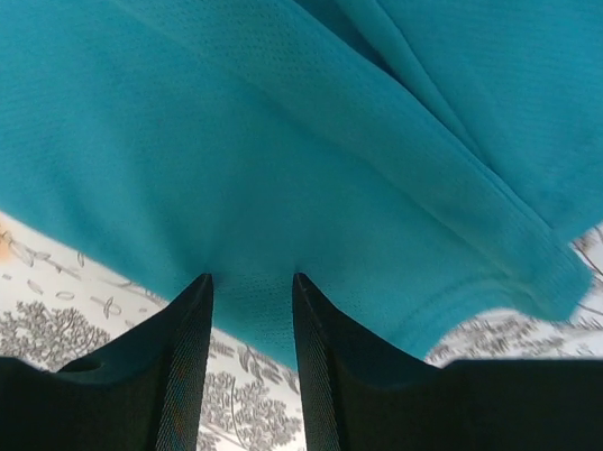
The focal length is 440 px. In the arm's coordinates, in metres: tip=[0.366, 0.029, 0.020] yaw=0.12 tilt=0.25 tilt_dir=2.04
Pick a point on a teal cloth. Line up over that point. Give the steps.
Teal cloth: pixel (383, 125)
Going straight down, the gripper lands at: (253, 266)
Error right in the picture ≈ 0.035 m
Error up in the picture ≈ 0.056 m
Picture right, in the arm's axes = (cos(yaw), sin(yaw)) = (cos(0.12), sin(0.12)) = (0.993, 0.120)
Picture up, in the arm's axes = (-sin(yaw), cos(yaw)) = (-0.120, 0.993)
Move = error right × picture right + error up × picture up = 0.035 × (0.993, 0.120) + 0.056 × (-0.120, 0.993) = (0.028, 0.060) m
Target = tip + move = (0.366, 0.029) + (0.028, 0.060) = (0.394, 0.089) m
Length of the move = √(0.028² + 0.060²) = 0.066 m
Lined up before the move (within 0.02 m)? 0.066 ≥ 0.02, so no
